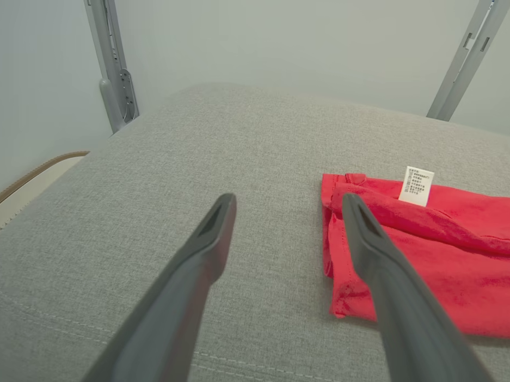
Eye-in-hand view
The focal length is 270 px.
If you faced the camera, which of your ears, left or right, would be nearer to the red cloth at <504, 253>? left
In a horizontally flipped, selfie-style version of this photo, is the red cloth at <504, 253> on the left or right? left
